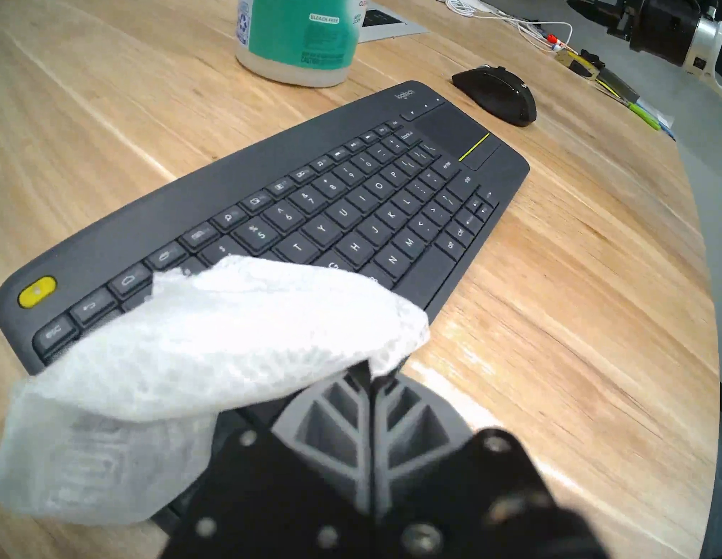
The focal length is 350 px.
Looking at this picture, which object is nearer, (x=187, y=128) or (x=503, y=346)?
(x=503, y=346)

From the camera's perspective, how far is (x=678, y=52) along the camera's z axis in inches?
11.27

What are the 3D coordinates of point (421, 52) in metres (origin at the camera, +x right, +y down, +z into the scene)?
(0.080, -0.305, 0.437)

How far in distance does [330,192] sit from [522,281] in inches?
5.31

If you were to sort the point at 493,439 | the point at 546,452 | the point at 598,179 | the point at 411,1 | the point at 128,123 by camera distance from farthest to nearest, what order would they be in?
the point at 411,1 > the point at 598,179 > the point at 128,123 > the point at 546,452 > the point at 493,439

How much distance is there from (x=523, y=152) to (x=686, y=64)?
0.754ft

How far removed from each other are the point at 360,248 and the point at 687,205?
22.04 inches

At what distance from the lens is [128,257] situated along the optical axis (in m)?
0.133

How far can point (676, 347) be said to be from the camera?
22.9cm

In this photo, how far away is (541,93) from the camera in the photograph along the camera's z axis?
497mm

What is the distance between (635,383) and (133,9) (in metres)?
0.571

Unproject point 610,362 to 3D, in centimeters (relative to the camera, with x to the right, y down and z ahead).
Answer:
(15.7, 5.3, 20.0)

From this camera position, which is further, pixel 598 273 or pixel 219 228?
pixel 598 273

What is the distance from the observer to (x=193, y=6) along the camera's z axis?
1.134 ft

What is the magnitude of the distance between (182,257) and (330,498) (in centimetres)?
11.5

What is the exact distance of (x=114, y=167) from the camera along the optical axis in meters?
0.182

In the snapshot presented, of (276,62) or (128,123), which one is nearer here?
(128,123)

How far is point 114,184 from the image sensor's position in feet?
0.575

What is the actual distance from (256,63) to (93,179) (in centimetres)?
16.6

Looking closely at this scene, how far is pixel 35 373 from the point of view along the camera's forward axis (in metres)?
0.099

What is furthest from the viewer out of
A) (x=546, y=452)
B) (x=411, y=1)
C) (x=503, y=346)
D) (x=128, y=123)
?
(x=411, y=1)

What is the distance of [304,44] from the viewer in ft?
0.832

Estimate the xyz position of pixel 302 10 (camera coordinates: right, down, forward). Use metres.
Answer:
(-0.044, -0.197, 0.232)
